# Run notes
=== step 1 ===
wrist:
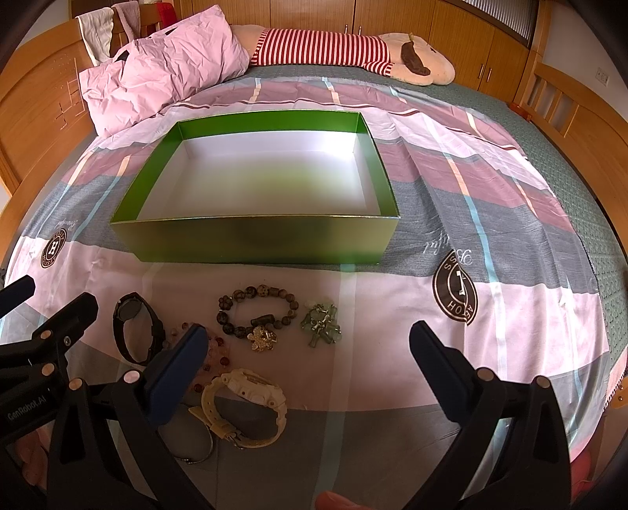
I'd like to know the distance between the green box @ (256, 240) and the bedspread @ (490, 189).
404 millimetres

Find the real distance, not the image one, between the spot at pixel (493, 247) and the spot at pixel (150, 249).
421 millimetres

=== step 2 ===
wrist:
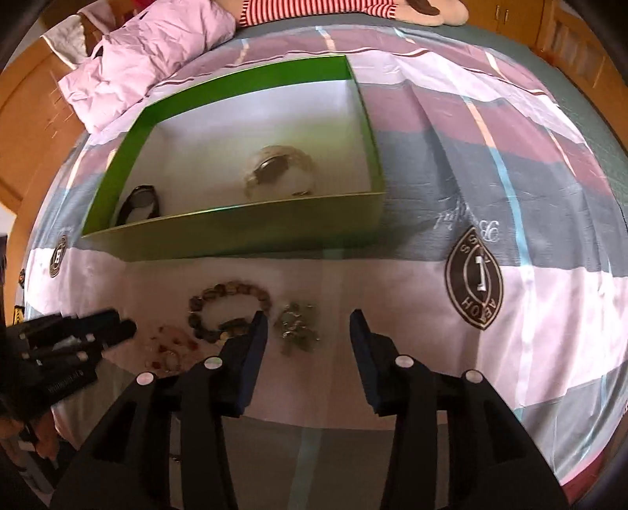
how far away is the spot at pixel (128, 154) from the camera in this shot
218 millimetres

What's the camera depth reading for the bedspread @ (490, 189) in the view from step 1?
330 millimetres

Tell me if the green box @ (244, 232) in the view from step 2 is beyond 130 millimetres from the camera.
yep

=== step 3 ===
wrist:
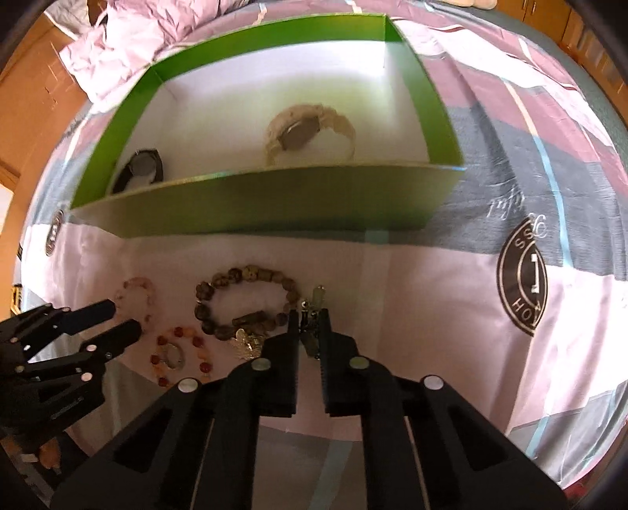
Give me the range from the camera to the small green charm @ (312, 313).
124 millimetres

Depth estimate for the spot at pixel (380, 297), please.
143 millimetres

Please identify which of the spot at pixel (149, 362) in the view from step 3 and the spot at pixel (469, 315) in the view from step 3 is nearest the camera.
the spot at pixel (469, 315) in the view from step 3

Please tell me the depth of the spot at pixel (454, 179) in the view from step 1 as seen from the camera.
336 millimetres

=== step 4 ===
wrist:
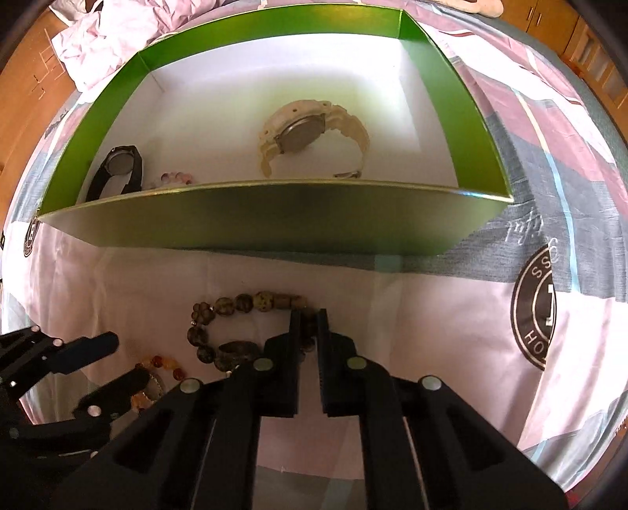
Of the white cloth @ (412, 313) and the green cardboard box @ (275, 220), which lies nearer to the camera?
the green cardboard box

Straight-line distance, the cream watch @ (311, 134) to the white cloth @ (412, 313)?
123 millimetres

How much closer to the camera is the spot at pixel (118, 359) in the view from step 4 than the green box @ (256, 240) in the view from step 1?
79 millimetres

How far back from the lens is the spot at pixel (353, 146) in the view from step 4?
153 millimetres

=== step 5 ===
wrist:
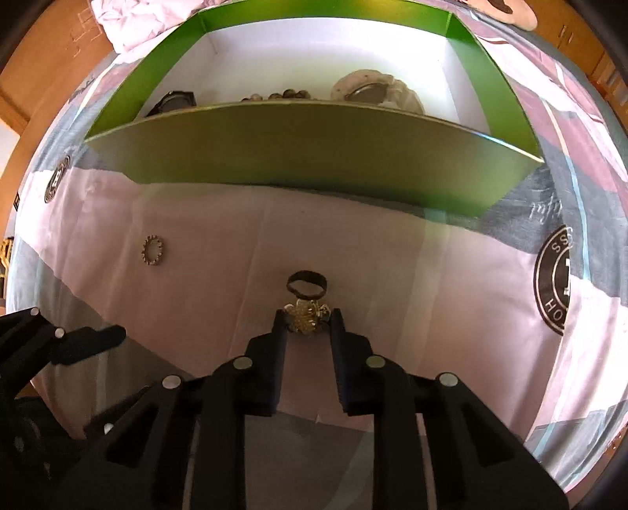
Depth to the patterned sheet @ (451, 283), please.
125 millimetres

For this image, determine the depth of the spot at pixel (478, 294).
122 millimetres

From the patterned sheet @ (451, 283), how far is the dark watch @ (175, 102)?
258 millimetres

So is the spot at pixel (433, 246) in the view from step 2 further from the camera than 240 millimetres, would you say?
nope

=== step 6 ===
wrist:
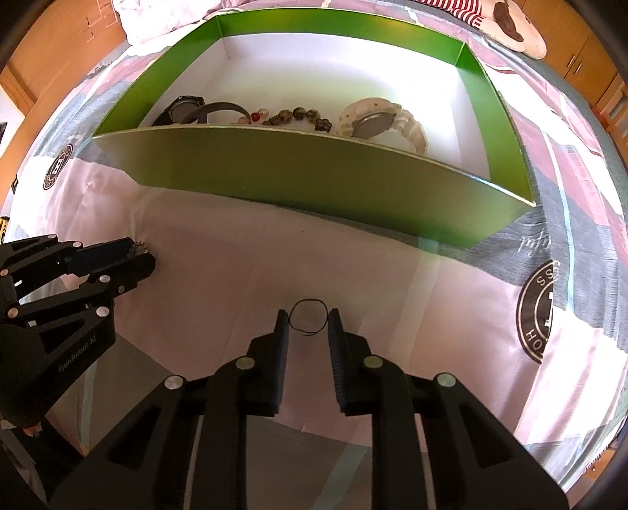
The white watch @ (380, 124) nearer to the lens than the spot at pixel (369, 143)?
nope

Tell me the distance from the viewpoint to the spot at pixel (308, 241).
149 millimetres

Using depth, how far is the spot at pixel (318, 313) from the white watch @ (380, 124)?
137 millimetres

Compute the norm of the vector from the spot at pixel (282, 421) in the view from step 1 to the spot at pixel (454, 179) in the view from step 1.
408 millimetres

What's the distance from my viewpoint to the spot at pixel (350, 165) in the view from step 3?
90 millimetres

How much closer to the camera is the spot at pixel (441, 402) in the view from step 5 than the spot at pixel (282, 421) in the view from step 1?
92 millimetres

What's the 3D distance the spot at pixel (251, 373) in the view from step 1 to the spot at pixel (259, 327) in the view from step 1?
41 millimetres

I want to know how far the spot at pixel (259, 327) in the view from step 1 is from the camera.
194 millimetres

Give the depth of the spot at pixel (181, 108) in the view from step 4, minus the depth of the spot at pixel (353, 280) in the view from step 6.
45 millimetres

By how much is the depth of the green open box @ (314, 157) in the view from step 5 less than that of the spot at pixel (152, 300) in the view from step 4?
23 millimetres

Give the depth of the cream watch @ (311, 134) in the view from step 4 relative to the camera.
138 millimetres

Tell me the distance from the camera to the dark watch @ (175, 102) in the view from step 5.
159 millimetres

